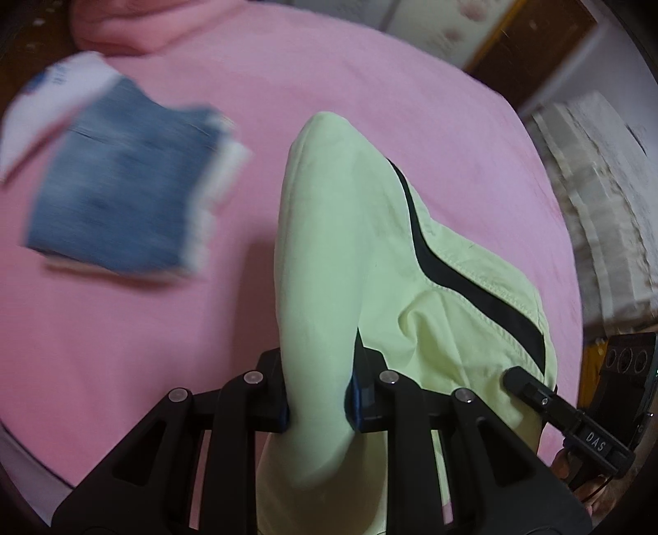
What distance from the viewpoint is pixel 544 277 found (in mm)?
425

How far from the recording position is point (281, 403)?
74 mm

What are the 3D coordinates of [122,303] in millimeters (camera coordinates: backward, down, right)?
(-216, 43, -230)

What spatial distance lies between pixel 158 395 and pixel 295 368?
225 mm

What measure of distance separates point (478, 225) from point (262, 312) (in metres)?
0.40

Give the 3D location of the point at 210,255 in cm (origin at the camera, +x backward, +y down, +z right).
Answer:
(-26.8, -1.1, -13.2)

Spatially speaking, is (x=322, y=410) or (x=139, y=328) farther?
(x=139, y=328)

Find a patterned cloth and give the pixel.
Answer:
(596,205)

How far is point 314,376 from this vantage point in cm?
8.1

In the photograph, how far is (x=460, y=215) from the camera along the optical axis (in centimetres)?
40.1

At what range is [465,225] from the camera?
1.291ft

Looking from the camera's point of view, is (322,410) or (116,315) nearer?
(322,410)

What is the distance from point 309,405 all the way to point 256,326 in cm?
19.1

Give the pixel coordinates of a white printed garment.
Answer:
(54,107)

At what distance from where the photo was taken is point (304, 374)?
0.08 metres

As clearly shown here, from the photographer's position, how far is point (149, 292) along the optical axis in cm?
23.2

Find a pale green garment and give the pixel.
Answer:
[329,255]

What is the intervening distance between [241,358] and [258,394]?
18.3 centimetres

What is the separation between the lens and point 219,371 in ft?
0.74

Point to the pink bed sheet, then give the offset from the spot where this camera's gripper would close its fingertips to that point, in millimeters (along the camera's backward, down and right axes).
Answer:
(123,329), offset (-78, 36, -223)

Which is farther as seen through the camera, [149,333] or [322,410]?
[149,333]
